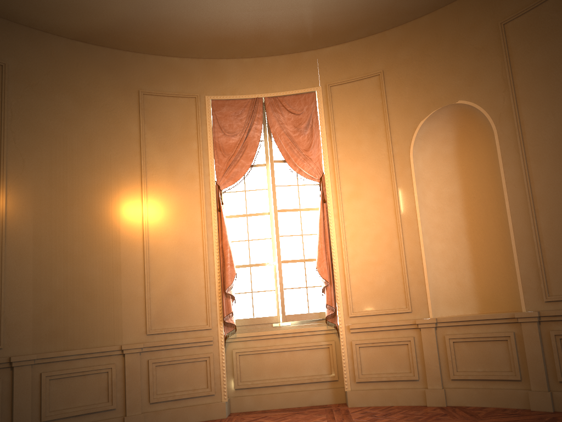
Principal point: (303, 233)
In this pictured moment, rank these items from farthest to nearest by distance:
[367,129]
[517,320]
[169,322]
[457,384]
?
[367,129] > [169,322] > [457,384] > [517,320]

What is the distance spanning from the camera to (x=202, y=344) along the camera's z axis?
5404 millimetres

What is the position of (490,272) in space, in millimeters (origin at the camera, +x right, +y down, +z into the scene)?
(2040, 421, 5296)

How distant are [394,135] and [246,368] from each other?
3197 mm

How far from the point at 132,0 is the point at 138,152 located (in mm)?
1580

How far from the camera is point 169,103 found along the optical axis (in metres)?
5.82

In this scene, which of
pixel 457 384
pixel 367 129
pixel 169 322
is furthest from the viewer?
pixel 367 129

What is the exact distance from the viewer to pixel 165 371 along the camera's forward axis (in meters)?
5.25

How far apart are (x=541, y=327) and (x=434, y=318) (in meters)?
1.03

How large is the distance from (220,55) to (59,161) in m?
2.29

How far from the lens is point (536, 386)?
176 inches

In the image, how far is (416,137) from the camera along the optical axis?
215 inches

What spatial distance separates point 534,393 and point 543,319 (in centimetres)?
68

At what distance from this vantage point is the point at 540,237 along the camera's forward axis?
455 cm

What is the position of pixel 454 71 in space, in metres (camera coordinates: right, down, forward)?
(1.63, -1.75, 5.27)

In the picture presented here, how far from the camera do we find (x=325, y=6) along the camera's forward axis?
5224 mm

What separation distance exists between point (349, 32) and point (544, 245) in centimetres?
325

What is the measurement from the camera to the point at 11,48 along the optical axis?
497 cm

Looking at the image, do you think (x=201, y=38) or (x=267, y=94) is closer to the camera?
(x=201, y=38)

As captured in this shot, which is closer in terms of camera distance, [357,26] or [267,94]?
[357,26]

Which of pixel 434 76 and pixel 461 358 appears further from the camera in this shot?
pixel 434 76

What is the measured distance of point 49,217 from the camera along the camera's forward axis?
4934 mm

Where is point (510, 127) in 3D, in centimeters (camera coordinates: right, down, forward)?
(205, -104, 481)
